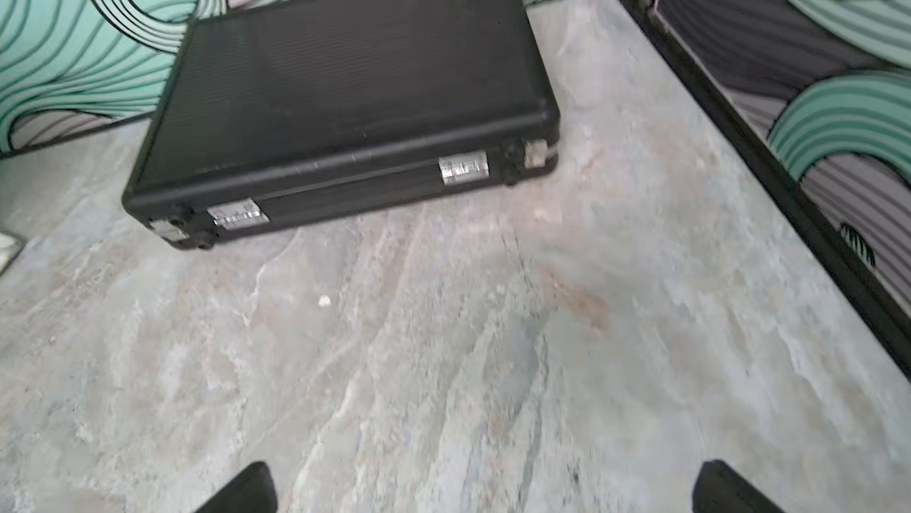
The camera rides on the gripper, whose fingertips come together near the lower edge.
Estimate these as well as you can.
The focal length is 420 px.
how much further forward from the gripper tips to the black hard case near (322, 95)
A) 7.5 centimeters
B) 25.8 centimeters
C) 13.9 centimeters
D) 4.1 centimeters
B)
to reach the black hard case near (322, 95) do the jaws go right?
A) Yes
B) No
B)
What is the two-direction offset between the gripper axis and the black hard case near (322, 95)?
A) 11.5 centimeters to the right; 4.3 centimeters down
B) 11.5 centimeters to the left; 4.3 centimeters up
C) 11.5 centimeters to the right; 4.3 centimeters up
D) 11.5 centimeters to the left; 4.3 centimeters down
B)
